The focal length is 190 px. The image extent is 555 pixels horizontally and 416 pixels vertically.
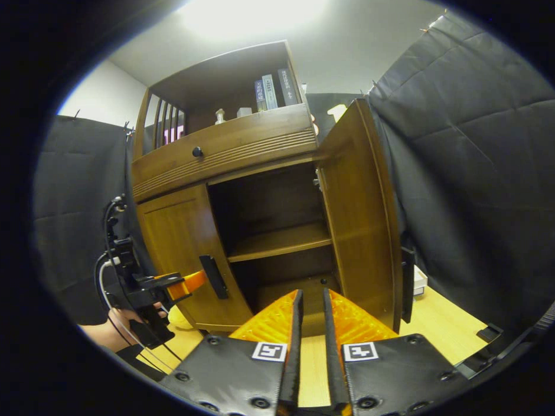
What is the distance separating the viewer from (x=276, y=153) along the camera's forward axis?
15.93 inches

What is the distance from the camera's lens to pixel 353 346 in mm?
56

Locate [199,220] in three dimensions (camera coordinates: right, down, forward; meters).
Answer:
(-0.202, 0.034, 0.455)

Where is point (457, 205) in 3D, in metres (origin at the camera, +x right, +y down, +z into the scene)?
(0.817, -0.022, 0.573)

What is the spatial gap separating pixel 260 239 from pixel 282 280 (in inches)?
16.30

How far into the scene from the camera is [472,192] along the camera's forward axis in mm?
467

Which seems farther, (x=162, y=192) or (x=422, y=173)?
(x=422, y=173)

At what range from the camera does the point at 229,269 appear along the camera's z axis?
1.521 feet

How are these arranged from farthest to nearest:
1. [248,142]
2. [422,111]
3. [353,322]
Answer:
1. [422,111]
2. [248,142]
3. [353,322]

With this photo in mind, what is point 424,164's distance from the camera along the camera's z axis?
2.455 feet

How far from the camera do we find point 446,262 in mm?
659

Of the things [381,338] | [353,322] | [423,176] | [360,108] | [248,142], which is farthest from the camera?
[423,176]

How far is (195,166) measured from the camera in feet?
1.386

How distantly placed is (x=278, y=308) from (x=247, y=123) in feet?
1.410

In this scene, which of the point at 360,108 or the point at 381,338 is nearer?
the point at 381,338

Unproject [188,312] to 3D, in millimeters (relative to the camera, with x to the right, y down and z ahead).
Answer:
(-328, 391, 501)

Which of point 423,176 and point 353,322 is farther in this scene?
point 423,176

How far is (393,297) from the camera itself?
0.139 m

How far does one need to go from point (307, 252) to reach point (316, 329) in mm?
428

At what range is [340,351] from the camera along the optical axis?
0.056 meters

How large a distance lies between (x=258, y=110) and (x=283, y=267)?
77.5 centimetres

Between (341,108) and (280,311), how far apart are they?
1499 millimetres

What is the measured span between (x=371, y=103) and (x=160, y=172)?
1.455 m
